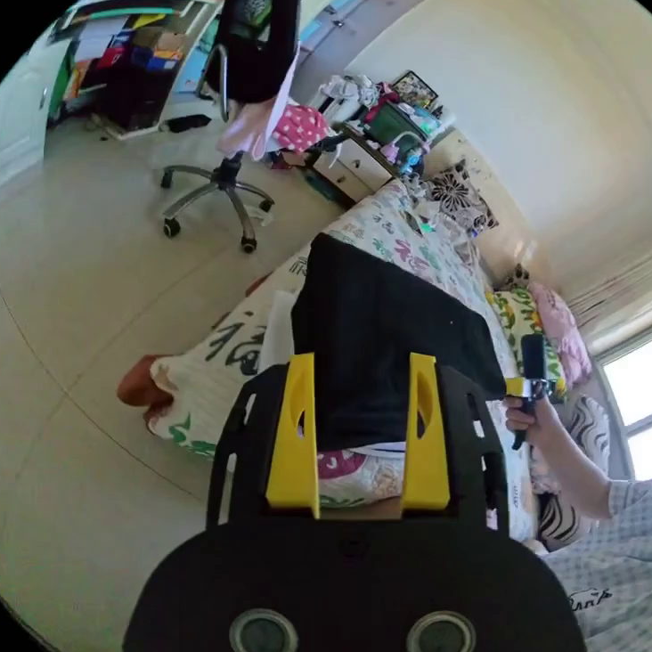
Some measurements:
Out of the spot at pixel x=402, y=171 and the spot at pixel x=399, y=238, which one is the farther away?
[A] the spot at pixel x=399, y=238
[B] the spot at pixel x=402, y=171
[B]
From the camera, how far is the spot at pixel x=411, y=197?
[A] 6.53 meters
[B] 3.16 meters
[C] 13.49 meters
[D] 1.53 meters
[D]
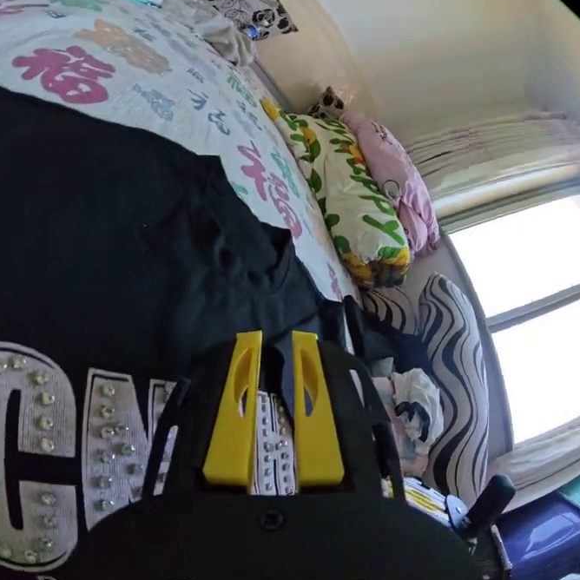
Out of the spot at pixel x=106, y=331 and the spot at pixel x=451, y=474, which one is the farther away?
[A] the spot at pixel x=106, y=331
[B] the spot at pixel x=451, y=474
[B]
From the camera, how far is the spot at pixel x=365, y=293?
[A] 1.03 meters
[B] 0.50 meters
[A]
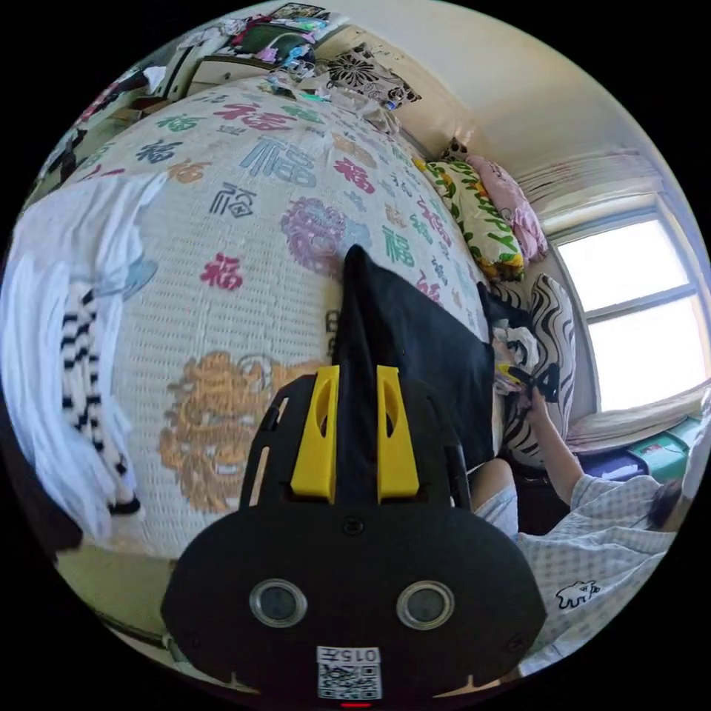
Out of the spot at pixel x=321, y=456 and the spot at pixel x=335, y=284, which one is the farther away?
[A] the spot at pixel x=321, y=456
[B] the spot at pixel x=335, y=284
[B]
From the camera, how far is the spot at pixel x=200, y=472?
[A] 0.07 meters
[B] 0.04 meters
[C] 0.14 meters
[D] 0.02 meters
[C]
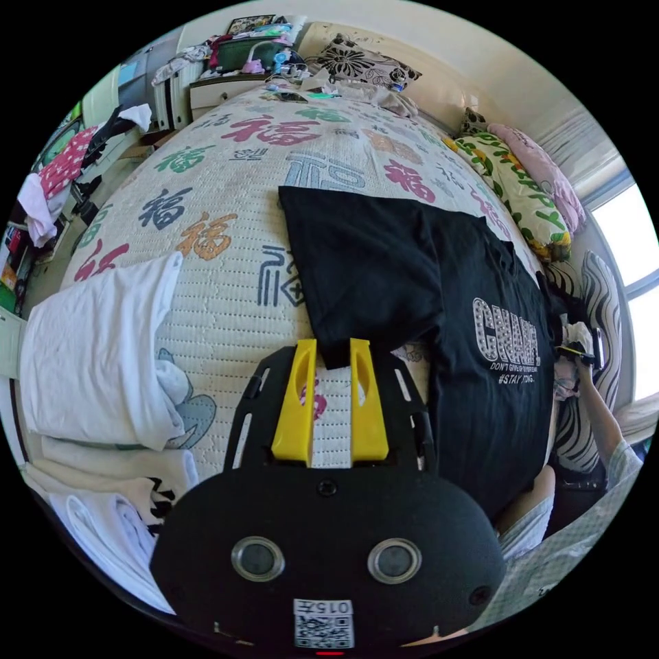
Out of the spot at pixel x=496, y=270 and the spot at pixel x=165, y=342, which one is the farther away?
[A] the spot at pixel x=496, y=270
[B] the spot at pixel x=165, y=342
[A]
From the camera, how far is the spot at pixel x=453, y=445?
[A] 0.36 meters
[B] 0.21 meters
[C] 0.63 meters
[D] 0.12 meters
[B]
